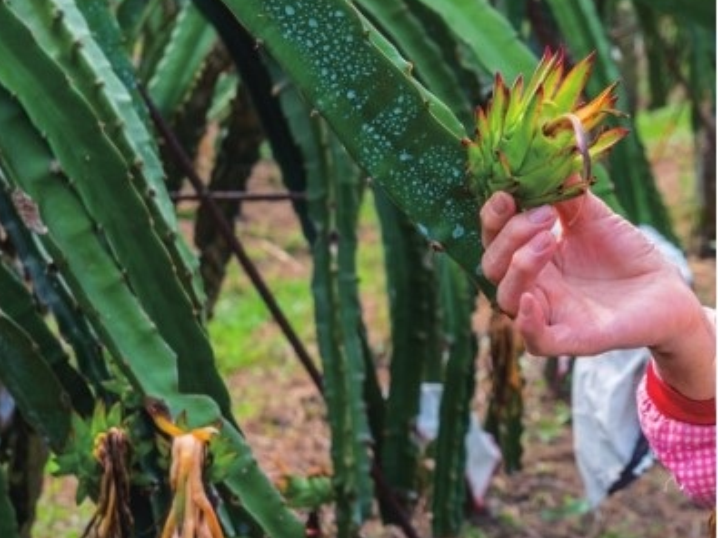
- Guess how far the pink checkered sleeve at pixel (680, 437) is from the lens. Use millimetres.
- Roughly 1037 millimetres from the viewpoint.
